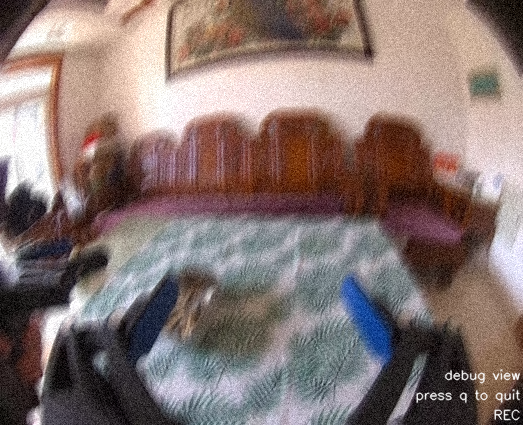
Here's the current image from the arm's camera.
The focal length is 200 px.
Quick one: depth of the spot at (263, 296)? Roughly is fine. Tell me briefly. About 470 mm.
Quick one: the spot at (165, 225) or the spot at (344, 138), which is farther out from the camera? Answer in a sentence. The spot at (344, 138) is further.
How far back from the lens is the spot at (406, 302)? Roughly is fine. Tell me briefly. 373 mm.
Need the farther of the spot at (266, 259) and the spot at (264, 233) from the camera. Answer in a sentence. The spot at (264, 233) is more distant.
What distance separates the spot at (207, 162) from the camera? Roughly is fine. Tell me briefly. About 1569 mm.
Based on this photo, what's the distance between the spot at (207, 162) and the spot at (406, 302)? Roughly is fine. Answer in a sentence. My estimate is 1591 mm.
